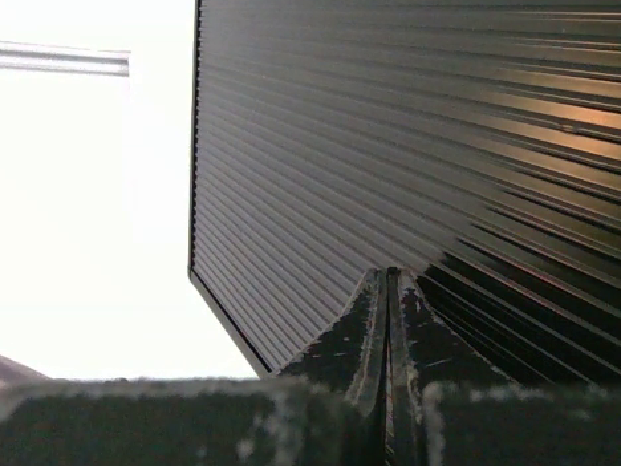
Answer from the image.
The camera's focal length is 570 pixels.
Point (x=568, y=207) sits 101 millimeters from the camera.
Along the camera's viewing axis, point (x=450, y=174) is 132 millimeters out.
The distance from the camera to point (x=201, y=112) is 307 millimeters.
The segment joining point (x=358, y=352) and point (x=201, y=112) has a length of 242 millimeters.
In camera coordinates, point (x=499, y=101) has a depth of 116 millimeters.
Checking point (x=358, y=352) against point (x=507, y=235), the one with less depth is point (x=358, y=352).
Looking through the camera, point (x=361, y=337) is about 95 millimeters away.
